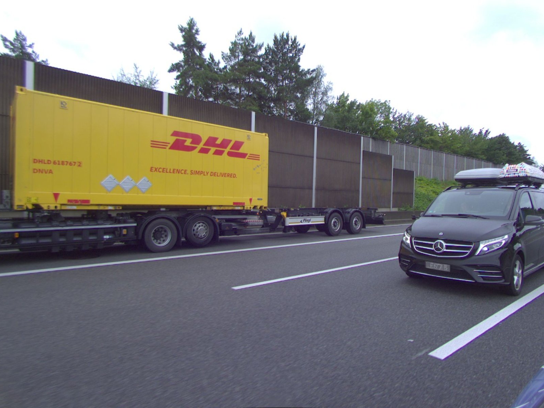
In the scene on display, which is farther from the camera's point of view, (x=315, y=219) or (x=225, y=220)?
(x=315, y=219)

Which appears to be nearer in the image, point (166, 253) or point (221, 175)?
point (166, 253)

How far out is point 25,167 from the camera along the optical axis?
334 inches

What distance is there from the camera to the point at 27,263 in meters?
8.01

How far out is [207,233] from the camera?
11.2m

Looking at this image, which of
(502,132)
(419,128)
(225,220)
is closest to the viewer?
(225,220)

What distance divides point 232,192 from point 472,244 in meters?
7.75

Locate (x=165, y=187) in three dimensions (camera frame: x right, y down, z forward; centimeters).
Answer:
(-317, -47, 1009)

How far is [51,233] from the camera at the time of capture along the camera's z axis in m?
8.39

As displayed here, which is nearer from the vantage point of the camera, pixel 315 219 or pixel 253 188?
pixel 253 188

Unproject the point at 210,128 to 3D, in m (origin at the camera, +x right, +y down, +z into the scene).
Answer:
(-1.99, -2.37, 11.02)

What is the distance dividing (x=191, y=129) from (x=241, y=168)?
2159 millimetres

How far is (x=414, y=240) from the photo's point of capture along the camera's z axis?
6.34 m

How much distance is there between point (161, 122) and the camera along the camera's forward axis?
32.8 ft

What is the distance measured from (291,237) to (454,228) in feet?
28.2

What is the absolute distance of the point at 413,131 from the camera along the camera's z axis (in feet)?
179

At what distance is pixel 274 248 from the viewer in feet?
36.0

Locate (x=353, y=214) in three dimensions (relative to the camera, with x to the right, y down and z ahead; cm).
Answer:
(392, 49, 1610)

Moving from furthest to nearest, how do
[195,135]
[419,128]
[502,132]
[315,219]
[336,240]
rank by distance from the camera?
1. [502,132]
2. [419,128]
3. [315,219]
4. [336,240]
5. [195,135]

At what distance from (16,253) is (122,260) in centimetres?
222

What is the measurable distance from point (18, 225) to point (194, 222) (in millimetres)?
4530

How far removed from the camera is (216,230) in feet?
37.1

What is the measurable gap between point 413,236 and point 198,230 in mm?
6649
